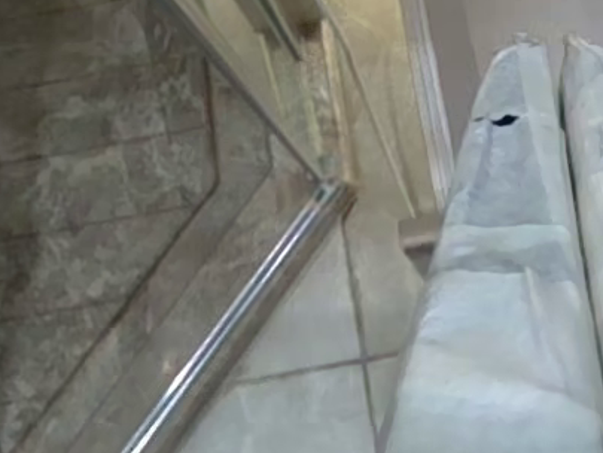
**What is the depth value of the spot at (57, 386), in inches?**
Roughly 37.4 in from the viewpoint.

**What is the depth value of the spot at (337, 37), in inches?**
Roughly 39.5 in from the viewpoint.

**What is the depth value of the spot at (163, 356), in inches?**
Roughly 36.6 in from the viewpoint.

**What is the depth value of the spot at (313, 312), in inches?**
Roughly 37.4 in from the viewpoint.

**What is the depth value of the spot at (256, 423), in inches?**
Roughly 36.9 in from the viewpoint.

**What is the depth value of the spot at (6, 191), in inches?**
Roughly 39.1 in from the viewpoint.

